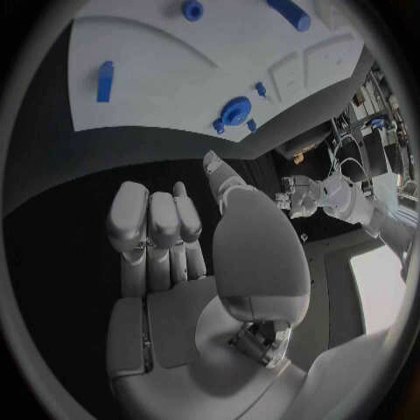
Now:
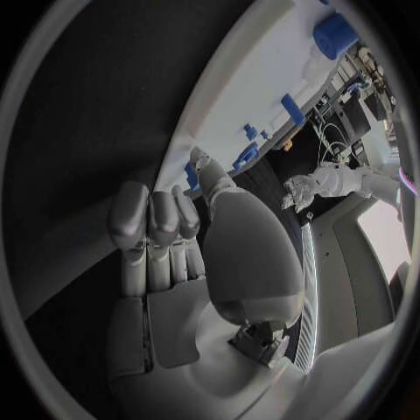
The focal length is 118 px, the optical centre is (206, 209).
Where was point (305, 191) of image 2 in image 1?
[308, 197]
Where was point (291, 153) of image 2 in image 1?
[300, 168]
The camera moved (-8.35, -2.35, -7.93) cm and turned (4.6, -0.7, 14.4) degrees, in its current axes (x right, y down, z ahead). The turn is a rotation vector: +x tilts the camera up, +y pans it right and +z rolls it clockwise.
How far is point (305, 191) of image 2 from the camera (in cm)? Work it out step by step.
In image 1: (308, 197)
Lens distortion: too large to triangulate
Estimated depth ≈ 32.7 cm
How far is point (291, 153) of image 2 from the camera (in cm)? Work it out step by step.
In image 1: (300, 168)
Lens distortion: too large to triangulate
Estimated depth ≈ 212.9 cm
